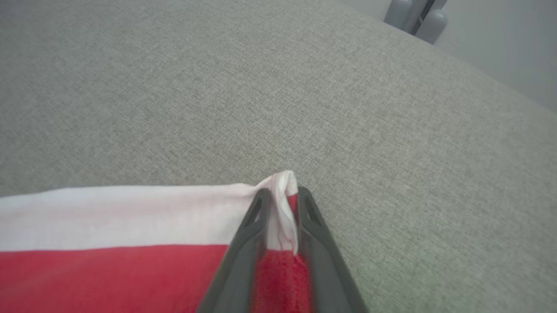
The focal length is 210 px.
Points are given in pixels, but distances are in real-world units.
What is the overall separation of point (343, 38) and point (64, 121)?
19.0 centimetres

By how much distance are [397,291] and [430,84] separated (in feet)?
0.432

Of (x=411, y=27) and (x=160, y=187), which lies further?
(x=411, y=27)

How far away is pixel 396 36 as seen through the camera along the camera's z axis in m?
0.162

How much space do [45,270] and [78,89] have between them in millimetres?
107

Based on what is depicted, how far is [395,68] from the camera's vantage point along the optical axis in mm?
145

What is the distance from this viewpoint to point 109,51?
143mm

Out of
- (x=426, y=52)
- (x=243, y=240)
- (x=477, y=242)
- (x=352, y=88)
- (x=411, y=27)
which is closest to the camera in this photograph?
(x=243, y=240)

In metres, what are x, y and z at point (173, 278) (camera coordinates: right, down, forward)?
(-0.042, 0.042, 0.086)

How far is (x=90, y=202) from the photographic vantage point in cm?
9.5

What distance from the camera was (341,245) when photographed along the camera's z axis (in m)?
0.095

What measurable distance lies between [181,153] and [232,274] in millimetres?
75

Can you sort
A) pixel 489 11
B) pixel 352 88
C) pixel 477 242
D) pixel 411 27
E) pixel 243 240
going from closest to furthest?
pixel 243 240, pixel 477 242, pixel 352 88, pixel 489 11, pixel 411 27

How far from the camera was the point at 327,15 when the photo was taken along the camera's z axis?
170 mm

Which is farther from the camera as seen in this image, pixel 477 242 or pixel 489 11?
pixel 489 11

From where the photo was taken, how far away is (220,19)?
0.524ft

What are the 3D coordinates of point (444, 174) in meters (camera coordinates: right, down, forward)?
(0.086, 0.000, 0.110)

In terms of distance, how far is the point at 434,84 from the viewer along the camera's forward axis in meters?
0.141

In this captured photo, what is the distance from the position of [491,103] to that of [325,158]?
125mm

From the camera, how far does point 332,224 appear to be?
0.098 m

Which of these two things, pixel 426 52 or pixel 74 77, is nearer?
pixel 74 77

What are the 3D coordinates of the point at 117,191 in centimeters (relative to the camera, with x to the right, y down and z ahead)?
(-7.4, 0.8, 9.8)

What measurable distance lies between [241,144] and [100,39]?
140mm
